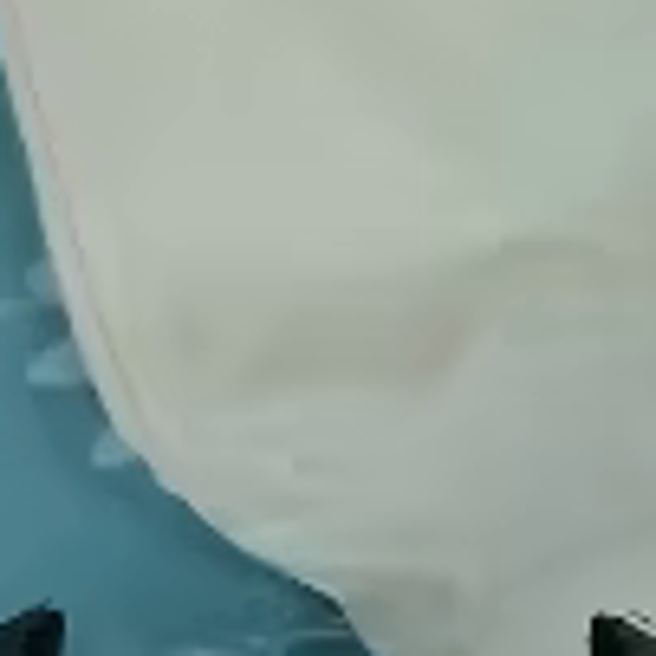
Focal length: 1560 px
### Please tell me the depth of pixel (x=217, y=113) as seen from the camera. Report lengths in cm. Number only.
26.3

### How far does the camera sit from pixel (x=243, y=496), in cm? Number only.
32.5

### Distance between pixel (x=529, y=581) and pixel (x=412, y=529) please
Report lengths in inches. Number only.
2.0

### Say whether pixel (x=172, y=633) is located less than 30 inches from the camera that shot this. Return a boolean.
True

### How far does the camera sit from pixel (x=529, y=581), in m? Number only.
0.394

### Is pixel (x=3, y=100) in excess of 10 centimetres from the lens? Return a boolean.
True

